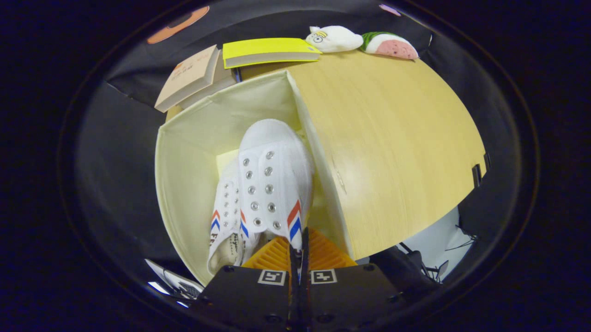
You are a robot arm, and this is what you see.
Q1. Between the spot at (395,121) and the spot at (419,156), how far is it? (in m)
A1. Straight line: 0.108 meters.

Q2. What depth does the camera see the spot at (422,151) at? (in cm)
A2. Its depth is about 25.6 centimeters.

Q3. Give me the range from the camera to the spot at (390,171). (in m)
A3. About 0.260 meters from the camera.

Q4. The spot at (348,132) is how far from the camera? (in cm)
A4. That's 28.0 centimeters.

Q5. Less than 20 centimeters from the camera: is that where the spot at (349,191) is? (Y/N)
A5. N

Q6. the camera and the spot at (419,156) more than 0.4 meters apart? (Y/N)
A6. N

